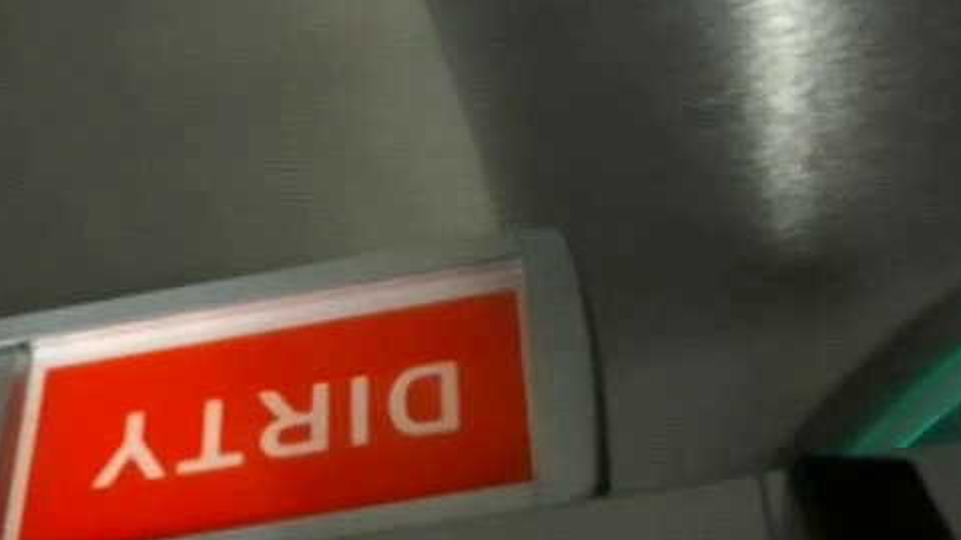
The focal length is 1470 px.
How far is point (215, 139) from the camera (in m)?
0.26
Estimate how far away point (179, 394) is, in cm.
22.2
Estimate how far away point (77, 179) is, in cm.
26.1
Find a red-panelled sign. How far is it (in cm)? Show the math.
Location: (297, 406)
Edge pixels: (3, 452), (525, 373)
Span in pixels = √((525 − 3)² + (452 − 373)²) = 528 px
True span ≈ 7.9 cm
Depth = focal length × true span / span in pixels = 1470 × 7.9 / 528 = 22.0 cm
